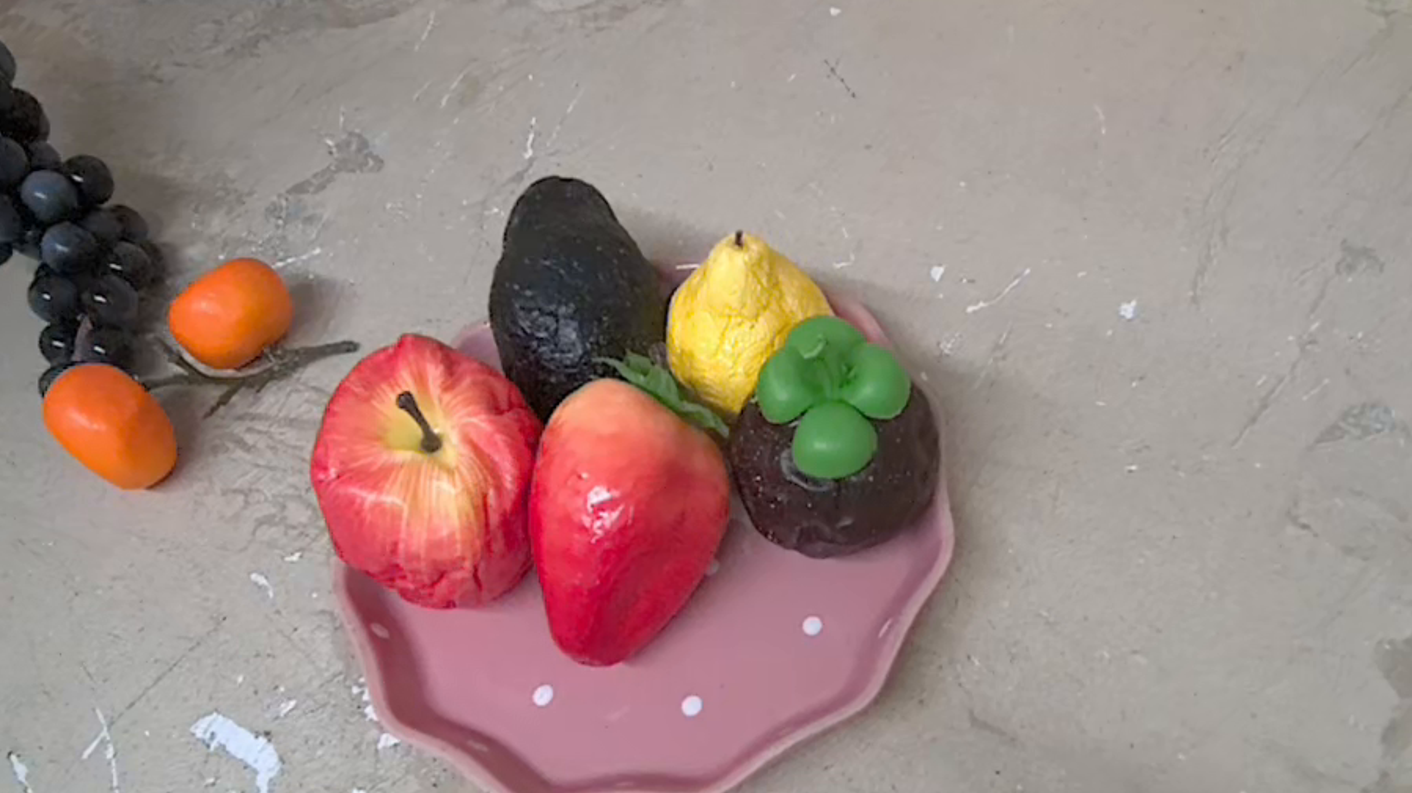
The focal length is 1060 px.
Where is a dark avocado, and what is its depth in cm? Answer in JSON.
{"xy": [577, 299], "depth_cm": 33.2}
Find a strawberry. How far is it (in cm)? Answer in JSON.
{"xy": [629, 476], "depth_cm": 29.1}
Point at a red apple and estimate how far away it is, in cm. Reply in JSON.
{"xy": [431, 431], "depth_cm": 29.3}
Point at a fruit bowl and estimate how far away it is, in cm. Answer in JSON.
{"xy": [776, 652], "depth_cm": 32.2}
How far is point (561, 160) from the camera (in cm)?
46.0
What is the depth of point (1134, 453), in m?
0.354
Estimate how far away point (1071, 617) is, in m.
0.327
